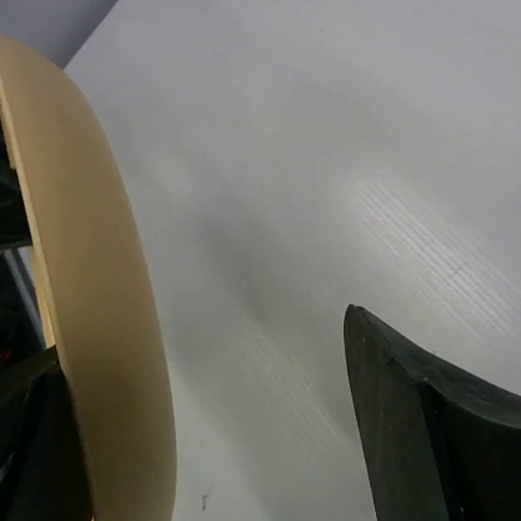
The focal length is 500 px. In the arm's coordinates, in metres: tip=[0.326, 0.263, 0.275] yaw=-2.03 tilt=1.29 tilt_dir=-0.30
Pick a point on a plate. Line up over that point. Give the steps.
Plate: at (90, 286)
Spot straight below the gripper: (237, 316)
Gap right in the picture ≈ -0.002 m
Gap up in the picture ≈ -0.005 m, ignoring height (the point only appears above the landing spot because of the viewpoint)
Picture right, in the arm's axes = (cos(yaw), sin(yaw)) = (cos(-2.03), sin(-2.03)) = (-0.443, -0.896)
Picture up, in the arm's axes = (-sin(yaw), cos(yaw)) = (0.896, -0.443)
Move = gap right × picture right + gap up × picture up = -0.002 × (-0.443, -0.896) + (-0.005) × (0.896, -0.443) = (-0.004, 0.004) m
Target = tip + move = (0.326, 0.263) + (-0.004, 0.004) = (0.322, 0.267) m
Length of the move = √((-0.004)² + 0.004²) = 0.006 m
Lined up already (within 0.02 m)? 0.006 < 0.02, so yes
